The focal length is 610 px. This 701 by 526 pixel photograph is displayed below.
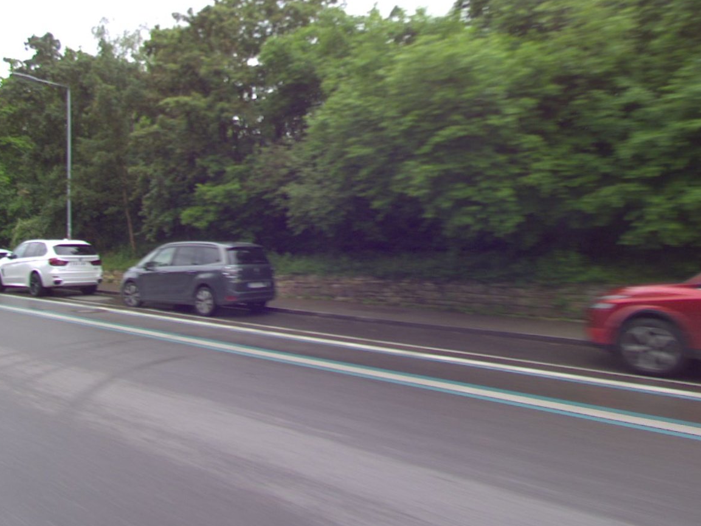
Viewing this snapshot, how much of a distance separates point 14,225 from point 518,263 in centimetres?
2816

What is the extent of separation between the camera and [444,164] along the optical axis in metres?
11.0

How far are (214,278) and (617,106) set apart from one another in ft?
28.6

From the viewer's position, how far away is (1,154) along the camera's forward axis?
1357 inches

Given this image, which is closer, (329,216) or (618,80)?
(618,80)

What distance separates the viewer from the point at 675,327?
7643 millimetres

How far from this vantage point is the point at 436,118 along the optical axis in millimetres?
11502

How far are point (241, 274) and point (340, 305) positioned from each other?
8.93ft

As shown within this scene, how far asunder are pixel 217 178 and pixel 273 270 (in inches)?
344

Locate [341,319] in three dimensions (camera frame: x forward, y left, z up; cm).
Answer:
(1289, 20, -115)

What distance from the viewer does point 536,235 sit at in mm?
15107

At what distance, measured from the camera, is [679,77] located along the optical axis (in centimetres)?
1078

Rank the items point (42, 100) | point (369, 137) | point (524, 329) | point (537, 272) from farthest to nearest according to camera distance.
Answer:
point (42, 100), point (369, 137), point (537, 272), point (524, 329)

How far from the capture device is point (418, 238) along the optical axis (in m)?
18.0

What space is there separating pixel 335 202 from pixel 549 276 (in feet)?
17.6

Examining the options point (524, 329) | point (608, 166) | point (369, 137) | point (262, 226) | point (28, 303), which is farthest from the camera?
point (262, 226)

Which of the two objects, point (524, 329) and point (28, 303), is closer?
point (524, 329)

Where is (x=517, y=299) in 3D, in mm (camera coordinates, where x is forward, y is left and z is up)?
(13088, -3477, -732)

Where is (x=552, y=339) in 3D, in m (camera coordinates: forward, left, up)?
(10.42, -3.34, -1.22)

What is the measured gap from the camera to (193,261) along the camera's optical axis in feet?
45.6

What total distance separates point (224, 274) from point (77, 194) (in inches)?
533

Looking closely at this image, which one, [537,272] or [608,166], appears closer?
[608,166]

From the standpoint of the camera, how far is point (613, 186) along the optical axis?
1113cm
